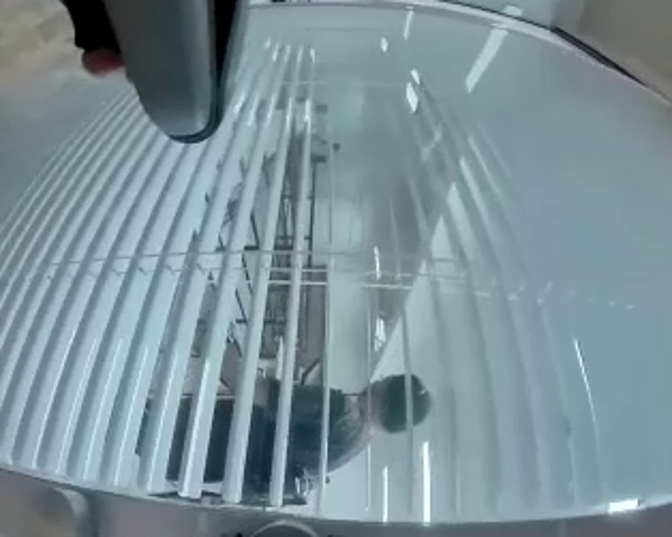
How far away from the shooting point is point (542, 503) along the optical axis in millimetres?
116

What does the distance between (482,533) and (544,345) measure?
0.12m

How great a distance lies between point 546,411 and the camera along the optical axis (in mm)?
150

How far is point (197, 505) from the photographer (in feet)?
0.31

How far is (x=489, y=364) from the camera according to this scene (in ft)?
0.55

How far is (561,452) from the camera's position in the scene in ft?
0.44

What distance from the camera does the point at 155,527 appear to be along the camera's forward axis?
0.09m

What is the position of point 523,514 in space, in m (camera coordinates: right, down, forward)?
(0.092, 0.103, 0.112)

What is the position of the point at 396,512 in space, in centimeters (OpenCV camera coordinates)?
(3.0, 10.0, 11.1)

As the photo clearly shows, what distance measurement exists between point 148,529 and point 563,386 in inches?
8.78

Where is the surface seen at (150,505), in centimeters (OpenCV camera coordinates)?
(-7.4, 9.2, 9.2)

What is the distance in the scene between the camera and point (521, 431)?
0.14 metres

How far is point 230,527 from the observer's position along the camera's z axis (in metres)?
0.09

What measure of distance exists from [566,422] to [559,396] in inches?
0.58

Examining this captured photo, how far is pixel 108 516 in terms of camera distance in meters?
0.08
